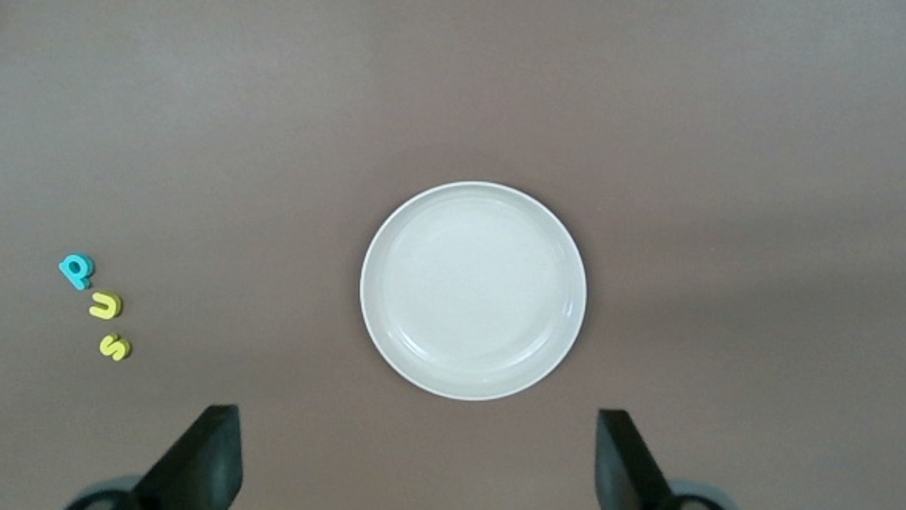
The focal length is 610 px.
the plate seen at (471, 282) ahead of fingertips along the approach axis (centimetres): 38.0
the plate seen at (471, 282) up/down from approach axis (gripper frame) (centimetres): 5.7 down
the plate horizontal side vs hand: right
